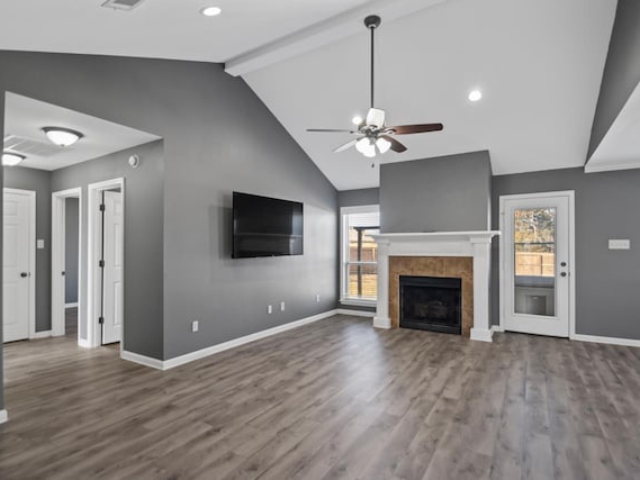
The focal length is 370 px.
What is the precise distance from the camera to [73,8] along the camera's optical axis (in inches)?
91.0

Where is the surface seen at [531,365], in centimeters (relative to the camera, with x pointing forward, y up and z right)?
(414, -142, 238)

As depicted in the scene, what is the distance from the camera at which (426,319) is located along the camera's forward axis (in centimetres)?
583

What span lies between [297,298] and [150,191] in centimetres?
291

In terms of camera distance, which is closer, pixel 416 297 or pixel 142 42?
pixel 142 42

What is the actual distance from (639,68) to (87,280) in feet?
19.9

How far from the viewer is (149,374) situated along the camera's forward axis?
3.82 metres

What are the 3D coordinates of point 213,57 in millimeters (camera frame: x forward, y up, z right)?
(4209, 2079, -1219)

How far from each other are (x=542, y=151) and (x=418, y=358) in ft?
11.2

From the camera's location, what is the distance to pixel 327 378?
3.74m

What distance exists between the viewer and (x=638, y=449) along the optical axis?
7.97ft

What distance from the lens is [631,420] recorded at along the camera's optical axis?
111 inches

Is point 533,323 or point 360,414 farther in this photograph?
point 533,323

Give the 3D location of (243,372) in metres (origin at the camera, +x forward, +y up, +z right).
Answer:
(3.87, -1.39, -0.80)

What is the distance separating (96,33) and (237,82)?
7.63ft

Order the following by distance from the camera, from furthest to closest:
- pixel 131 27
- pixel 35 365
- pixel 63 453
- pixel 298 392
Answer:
pixel 35 365, pixel 298 392, pixel 131 27, pixel 63 453

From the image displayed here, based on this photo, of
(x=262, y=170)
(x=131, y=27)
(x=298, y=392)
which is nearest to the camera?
(x=131, y=27)

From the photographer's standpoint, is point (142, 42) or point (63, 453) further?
point (142, 42)

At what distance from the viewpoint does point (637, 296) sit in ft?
16.3

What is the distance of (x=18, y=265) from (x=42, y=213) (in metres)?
0.81

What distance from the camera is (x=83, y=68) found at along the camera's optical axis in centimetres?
333

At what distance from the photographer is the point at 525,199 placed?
5.74 m

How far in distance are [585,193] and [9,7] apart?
6.51 meters
